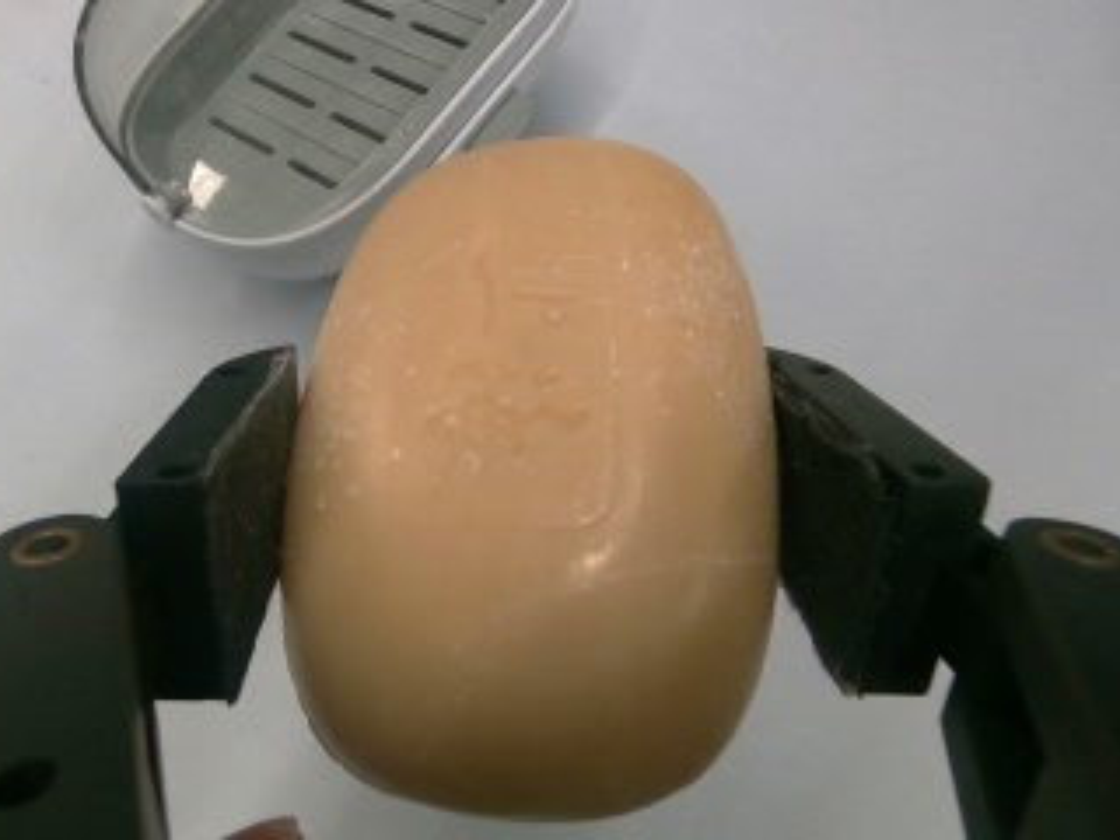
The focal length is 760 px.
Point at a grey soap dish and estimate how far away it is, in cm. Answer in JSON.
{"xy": [274, 106], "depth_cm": 19.5}
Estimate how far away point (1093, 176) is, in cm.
22.0
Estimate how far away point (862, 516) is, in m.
0.077
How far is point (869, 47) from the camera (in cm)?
23.2
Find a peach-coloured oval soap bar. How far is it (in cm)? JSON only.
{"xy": [533, 519], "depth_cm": 7.7}
